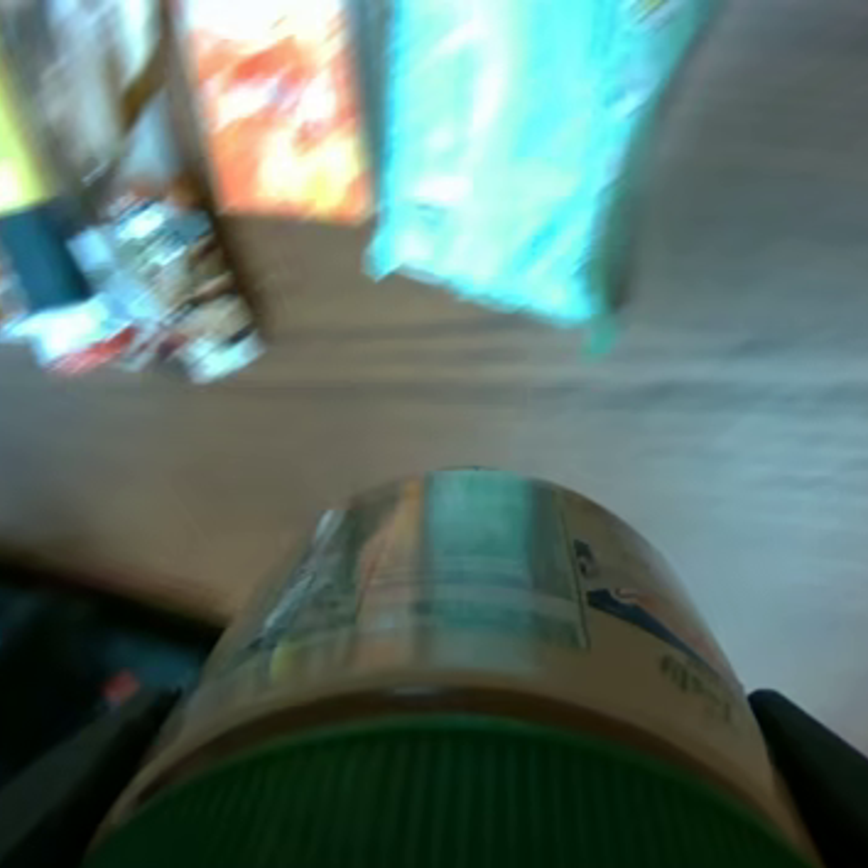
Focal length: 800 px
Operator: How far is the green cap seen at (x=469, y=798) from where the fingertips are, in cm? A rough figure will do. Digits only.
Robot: 4
